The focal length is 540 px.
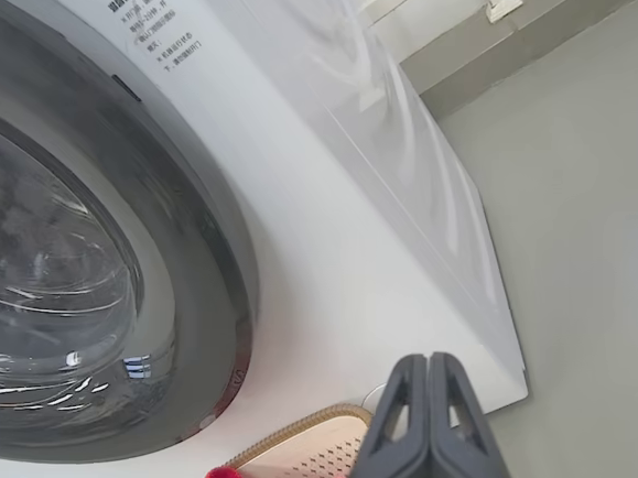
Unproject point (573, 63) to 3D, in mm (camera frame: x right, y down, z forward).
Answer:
(440, -307, 897)

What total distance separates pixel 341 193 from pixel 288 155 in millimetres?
43

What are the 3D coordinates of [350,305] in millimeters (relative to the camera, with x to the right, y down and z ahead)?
(26, 54, 435)

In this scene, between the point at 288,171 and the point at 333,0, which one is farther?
the point at 333,0

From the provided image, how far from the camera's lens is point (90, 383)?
0.498m

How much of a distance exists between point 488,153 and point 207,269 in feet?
2.066

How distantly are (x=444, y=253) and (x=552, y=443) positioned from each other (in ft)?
0.683

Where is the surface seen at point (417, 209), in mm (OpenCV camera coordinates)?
(86, -25, 466)

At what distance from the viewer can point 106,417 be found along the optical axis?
502 millimetres

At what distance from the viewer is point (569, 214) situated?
0.658 m

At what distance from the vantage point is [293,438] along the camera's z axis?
1.763 feet

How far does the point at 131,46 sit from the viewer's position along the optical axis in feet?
1.080

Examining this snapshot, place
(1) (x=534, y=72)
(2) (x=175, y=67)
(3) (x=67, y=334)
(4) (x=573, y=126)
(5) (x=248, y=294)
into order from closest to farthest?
1. (2) (x=175, y=67)
2. (5) (x=248, y=294)
3. (3) (x=67, y=334)
4. (4) (x=573, y=126)
5. (1) (x=534, y=72)

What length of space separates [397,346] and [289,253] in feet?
0.433

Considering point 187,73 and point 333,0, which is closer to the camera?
point 187,73

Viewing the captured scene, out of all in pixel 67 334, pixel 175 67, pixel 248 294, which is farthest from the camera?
pixel 67 334

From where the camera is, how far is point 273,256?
1.346ft

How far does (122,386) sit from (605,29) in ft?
3.086

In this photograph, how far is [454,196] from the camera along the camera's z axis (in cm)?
61.1

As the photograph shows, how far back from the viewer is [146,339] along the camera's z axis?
17.79 inches

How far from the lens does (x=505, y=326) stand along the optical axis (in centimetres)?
52.6

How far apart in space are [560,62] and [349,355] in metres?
0.745

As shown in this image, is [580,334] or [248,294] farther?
[580,334]
